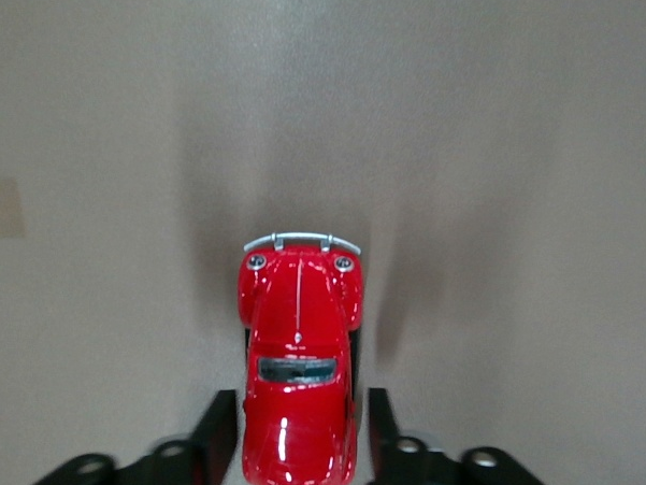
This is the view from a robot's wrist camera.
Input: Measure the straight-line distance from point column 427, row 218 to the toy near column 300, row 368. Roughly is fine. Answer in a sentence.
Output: Taking depth into account, point column 427, row 218 and the toy near column 300, row 368 are 3 inches apart.
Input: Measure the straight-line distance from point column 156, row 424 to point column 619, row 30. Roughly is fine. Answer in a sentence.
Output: Taking depth into account, point column 156, row 424 and point column 619, row 30 are 9 inches apart.
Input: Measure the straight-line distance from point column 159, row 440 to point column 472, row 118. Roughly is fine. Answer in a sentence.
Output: Taking depth into account, point column 159, row 440 and point column 472, row 118 are 7 inches apart.
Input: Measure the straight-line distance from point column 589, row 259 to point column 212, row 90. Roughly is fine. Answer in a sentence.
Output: Taking depth into account, point column 589, row 259 and point column 212, row 90 are 6 inches apart.
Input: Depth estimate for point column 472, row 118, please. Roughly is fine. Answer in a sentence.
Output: In this image, the depth of point column 472, row 118 is roughly 6 inches.
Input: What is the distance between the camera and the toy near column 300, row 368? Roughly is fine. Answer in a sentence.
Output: The z-distance from the camera to the toy near column 300, row 368 is 5 inches.
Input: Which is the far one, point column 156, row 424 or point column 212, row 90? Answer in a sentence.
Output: Depth comparison of point column 156, row 424 and point column 212, row 90: the farther is point column 156, row 424.
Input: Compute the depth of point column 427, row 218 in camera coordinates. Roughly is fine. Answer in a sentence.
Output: Looking through the camera, point column 427, row 218 is about 6 inches away.
